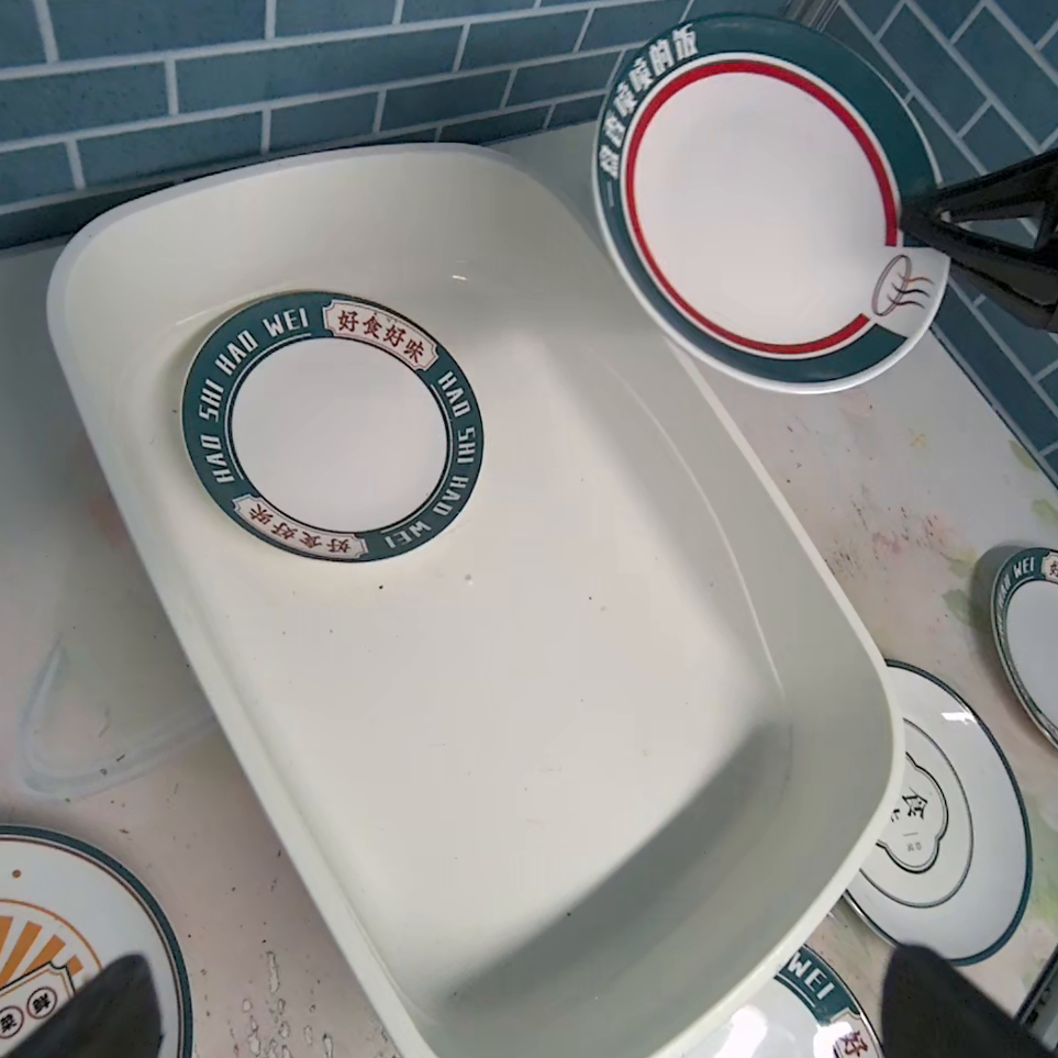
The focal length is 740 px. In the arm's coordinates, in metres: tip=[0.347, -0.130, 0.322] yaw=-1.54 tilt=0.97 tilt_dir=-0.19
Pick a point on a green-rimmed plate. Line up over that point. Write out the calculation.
Green-rimmed plate: at (760, 148)
Spot straight below the gripper: (309, 966)
Error right in the picture: about 0.153 m
Error up in the picture: about 0.321 m
Picture right, in the arm's axes = (cos(yaw), sin(yaw)) = (cos(-1.54), sin(-1.54)) = (0.031, -1.000)
Picture up, in the arm's axes = (-sin(yaw), cos(yaw)) = (1.000, 0.031)
Move = error right * picture right + error up * picture up = 0.153 * (0.031, -1.000) + 0.321 * (1.000, 0.031) = (0.326, -0.143) m
Target = tip + move = (0.347, -0.130) + (0.326, -0.143) = (0.673, -0.273) m
Distance to move = sqrt(0.326^2 + (-0.143)^2) = 0.356 m
Lined up before the move (within 0.02 m)? 0.356 >= 0.02, so no
